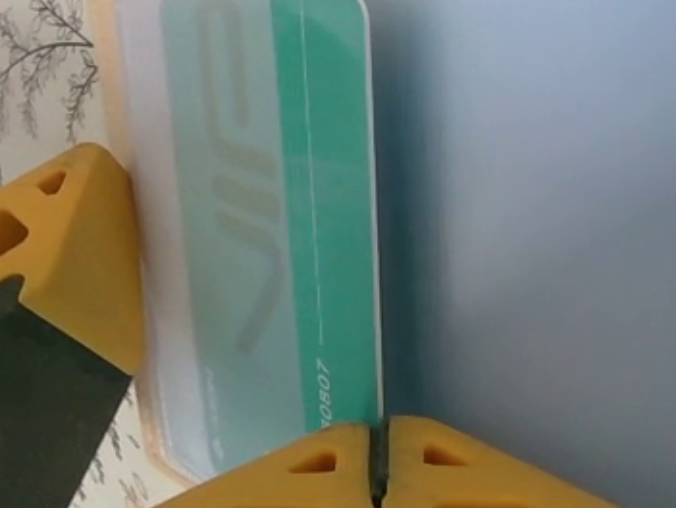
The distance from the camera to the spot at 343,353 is ten centimetres.
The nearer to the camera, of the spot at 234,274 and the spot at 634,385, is the spot at 634,385.
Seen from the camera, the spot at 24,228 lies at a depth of thirteen centimetres.
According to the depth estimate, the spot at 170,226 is fourteen centimetres from the camera.
